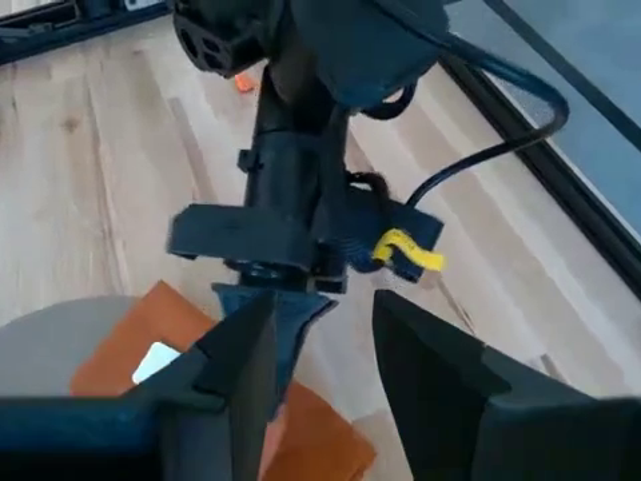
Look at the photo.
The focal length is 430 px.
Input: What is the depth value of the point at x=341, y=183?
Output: around 23.7 centimeters
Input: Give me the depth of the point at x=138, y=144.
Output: around 47.6 centimeters
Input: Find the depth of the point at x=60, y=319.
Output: around 37.5 centimeters
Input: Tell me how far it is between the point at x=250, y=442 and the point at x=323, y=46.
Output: around 15.2 centimeters
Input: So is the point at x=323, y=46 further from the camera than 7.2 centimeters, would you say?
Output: yes
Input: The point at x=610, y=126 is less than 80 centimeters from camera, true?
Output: no
